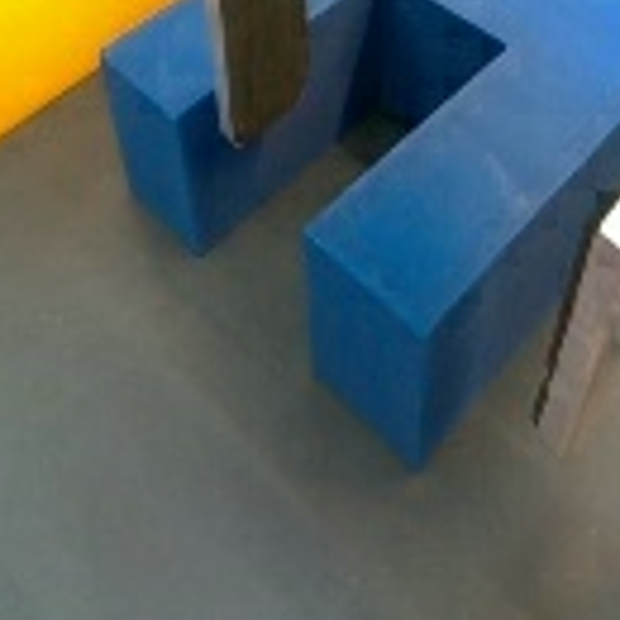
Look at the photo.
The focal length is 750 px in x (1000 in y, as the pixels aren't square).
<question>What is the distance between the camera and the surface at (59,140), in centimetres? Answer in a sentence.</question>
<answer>Along the camera's viewing axis, the surface at (59,140) is 21.4 cm out.</answer>
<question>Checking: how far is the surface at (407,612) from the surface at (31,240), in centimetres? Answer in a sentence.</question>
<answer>The vector from the surface at (407,612) to the surface at (31,240) has a length of 11.9 cm.</answer>
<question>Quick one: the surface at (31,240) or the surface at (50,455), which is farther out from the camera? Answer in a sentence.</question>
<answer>Of the surface at (50,455) and the surface at (31,240), the one sitting further away is the surface at (31,240).</answer>
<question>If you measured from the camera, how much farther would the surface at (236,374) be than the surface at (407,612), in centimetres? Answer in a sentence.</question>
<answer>The front-to-back separation from the surface at (407,612) back to the surface at (236,374) is 3.3 cm.</answer>
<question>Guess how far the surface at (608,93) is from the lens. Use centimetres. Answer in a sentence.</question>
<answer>The distance from the camera to the surface at (608,93) is 16.3 cm.</answer>
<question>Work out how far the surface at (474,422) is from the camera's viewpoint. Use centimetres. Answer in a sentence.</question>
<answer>The image puts the surface at (474,422) at a depth of 15.3 cm.</answer>
